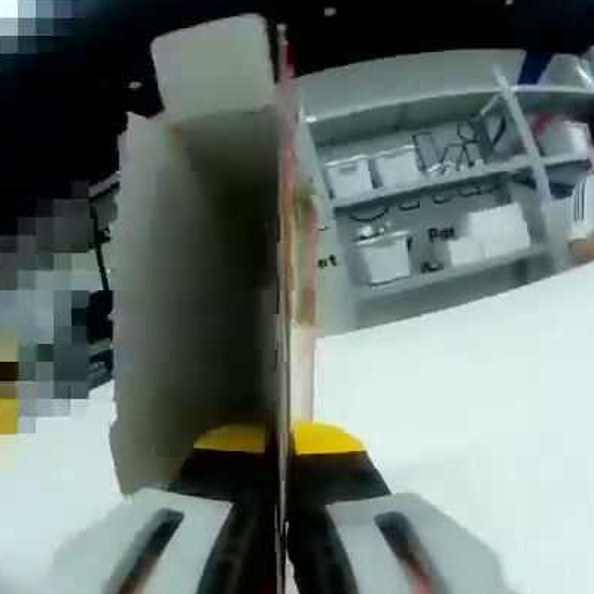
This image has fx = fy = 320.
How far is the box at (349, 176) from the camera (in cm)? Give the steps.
Actual size: about 23.3 cm
Opposite edges: (345, 159), (354, 196)
Size in the image = sqrt((354 - 345)^2 + (196 - 159)^2) = 38 px
Depth = focal length * actual size / size in the image = 320 * 23.3 / 38 = 196.2 cm
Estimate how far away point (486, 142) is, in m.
2.070
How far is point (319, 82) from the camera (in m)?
2.387
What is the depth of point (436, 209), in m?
2.222
